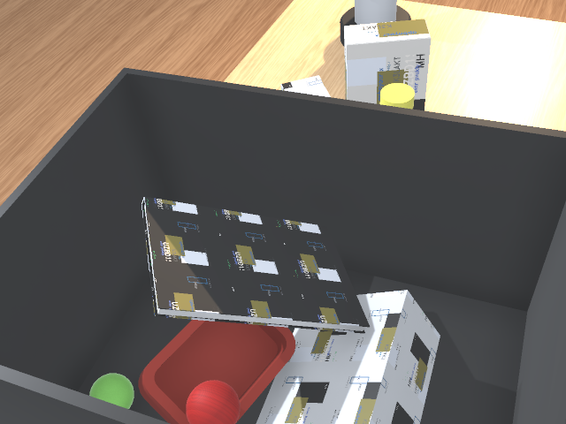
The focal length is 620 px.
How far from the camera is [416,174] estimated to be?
1.735 feet

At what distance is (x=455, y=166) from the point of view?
1.666ft

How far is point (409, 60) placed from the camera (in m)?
0.641

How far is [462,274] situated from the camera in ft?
1.969

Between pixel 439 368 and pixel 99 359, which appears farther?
pixel 99 359

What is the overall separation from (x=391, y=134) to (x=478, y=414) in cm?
25.4

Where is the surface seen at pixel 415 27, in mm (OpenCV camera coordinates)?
(135, -188, 636)

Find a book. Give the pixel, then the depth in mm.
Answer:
(246, 269), 486 mm

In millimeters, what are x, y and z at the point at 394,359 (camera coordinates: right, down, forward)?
(85, 113, 474)

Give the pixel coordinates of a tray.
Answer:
(215, 359)

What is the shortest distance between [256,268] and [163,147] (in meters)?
0.196

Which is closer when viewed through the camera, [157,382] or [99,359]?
[157,382]

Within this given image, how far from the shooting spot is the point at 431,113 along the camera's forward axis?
485 mm

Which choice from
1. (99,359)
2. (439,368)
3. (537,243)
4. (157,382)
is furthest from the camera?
(99,359)

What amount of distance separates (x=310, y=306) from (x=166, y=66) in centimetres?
195.4

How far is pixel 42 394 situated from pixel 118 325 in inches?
11.40

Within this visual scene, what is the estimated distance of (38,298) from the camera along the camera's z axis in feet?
1.667

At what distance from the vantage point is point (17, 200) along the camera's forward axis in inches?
18.21

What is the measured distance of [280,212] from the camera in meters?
0.630

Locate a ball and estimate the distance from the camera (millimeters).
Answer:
[113, 389], 547 millimeters
